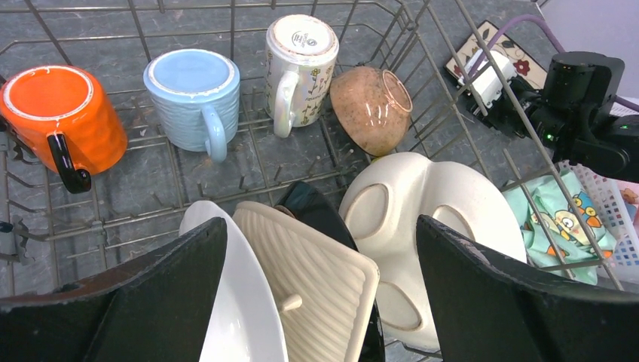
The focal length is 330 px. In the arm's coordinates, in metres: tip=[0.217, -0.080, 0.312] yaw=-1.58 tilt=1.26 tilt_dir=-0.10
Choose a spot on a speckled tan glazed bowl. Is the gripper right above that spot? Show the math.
Speckled tan glazed bowl: at (371, 102)
Going straight down, the gripper lands at: (285, 255)
Error right in the picture: about 0.110 m
Error up in the picture: about 0.199 m
Picture right, in the arm's axes = (cos(yaw), sin(yaw)) = (cos(-1.58), sin(-1.58)) = (-0.009, -1.000)
Picture up, in the arm's axes = (-sin(yaw), cos(yaw)) = (1.000, -0.009)
Move = error right * picture right + error up * picture up = 0.110 * (-0.009, -1.000) + 0.199 * (1.000, -0.009) = (0.198, -0.112) m
Goal = tip + move = (0.217, -0.080) + (0.198, -0.112) = (0.415, -0.192) m
Length of the move = sqrt(0.198^2 + (-0.112)^2) = 0.227 m
Lined up (within 0.02 m)? 0.227 >= 0.02, so no
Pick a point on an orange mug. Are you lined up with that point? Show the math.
Orange mug: at (56, 108)
Going straight down, the gripper lands at: (285, 255)
Error right in the picture: about -0.208 m
Error up in the picture: about 0.137 m
Picture right, in the arm's axes = (cos(yaw), sin(yaw)) = (cos(-1.58), sin(-1.58)) = (-0.009, -1.000)
Picture up, in the arm's axes = (-sin(yaw), cos(yaw)) = (1.000, -0.009)
Move = error right * picture right + error up * picture up = -0.208 * (-0.009, -1.000) + 0.137 * (1.000, -0.009) = (0.139, 0.207) m
Goal = tip + move = (0.217, -0.080) + (0.139, 0.207) = (0.356, 0.127) m
Length of the move = sqrt(0.139^2 + 0.207^2) = 0.249 m
Lined up (within 0.02 m)? 0.249 >= 0.02, so no
